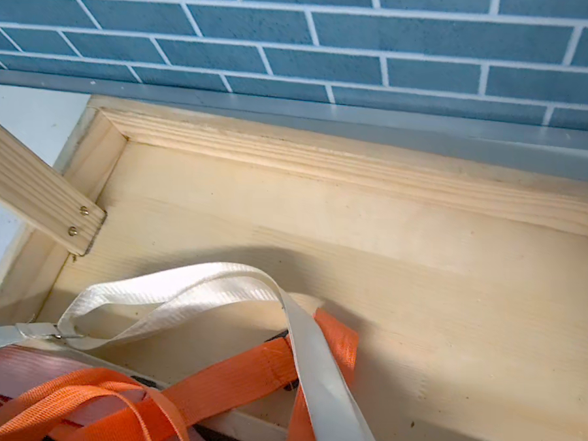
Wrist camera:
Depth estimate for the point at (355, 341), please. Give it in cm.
33.4 centimetres

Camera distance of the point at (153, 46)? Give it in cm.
51.4 centimetres

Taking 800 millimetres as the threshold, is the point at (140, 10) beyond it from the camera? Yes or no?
no

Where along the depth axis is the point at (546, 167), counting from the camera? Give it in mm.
383 millimetres

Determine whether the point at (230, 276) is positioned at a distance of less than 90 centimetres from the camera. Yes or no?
yes

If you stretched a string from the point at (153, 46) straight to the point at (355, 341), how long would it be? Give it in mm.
368 millimetres

